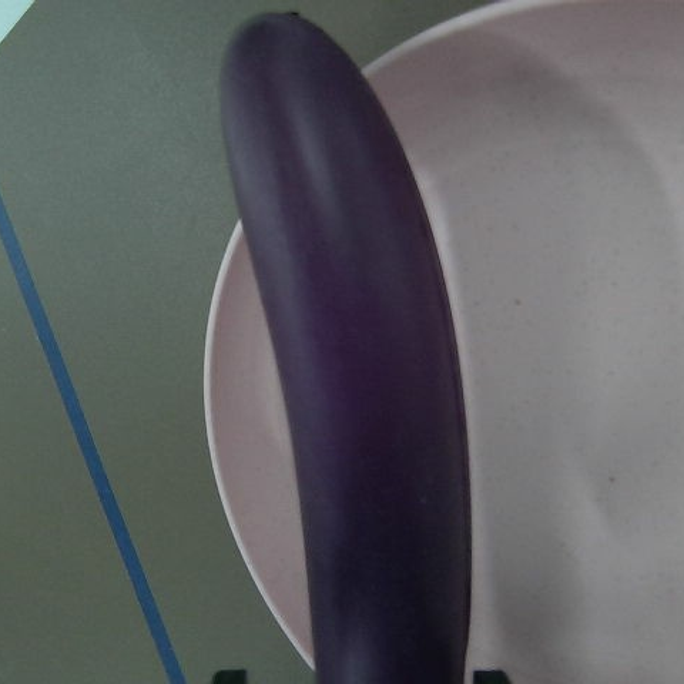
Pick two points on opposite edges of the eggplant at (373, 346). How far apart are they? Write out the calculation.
True size ≈ 3.5 cm
Endpoints: (276, 363), (453, 333)
Apparent size = √((453 − 276)² + (363 − 333)²) = 180 px
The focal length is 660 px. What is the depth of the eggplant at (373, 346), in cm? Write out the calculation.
Depth = focal length × true size ÷ apparent size = 660 × 3.5 ÷ 180 = 12.8 cm
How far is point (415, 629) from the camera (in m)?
0.127
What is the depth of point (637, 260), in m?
0.157
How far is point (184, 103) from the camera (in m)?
0.231
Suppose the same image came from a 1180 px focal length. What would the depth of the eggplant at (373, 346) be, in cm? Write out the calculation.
Depth = focal length × true size ÷ apparent size = 1180 × 3.5 ÷ 180 = 22.9 cm
